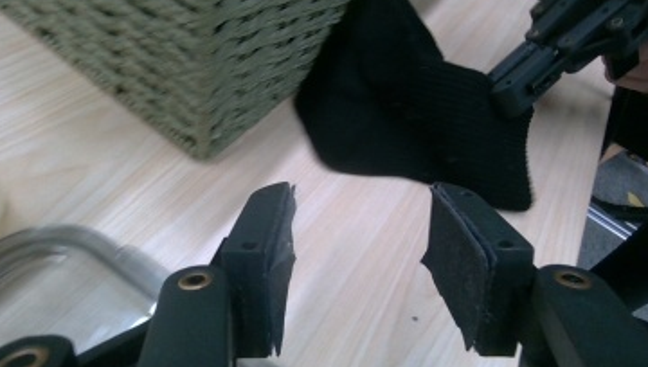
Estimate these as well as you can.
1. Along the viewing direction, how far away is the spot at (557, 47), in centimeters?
21.8 centimeters
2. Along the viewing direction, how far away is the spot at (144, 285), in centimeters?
15.9 centimeters
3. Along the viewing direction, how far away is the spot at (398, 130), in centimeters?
23.3 centimeters
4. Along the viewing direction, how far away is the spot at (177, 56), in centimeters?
15.3 centimeters
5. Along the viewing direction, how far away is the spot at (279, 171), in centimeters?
20.9 centimeters
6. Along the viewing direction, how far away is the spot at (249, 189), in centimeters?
19.8 centimeters
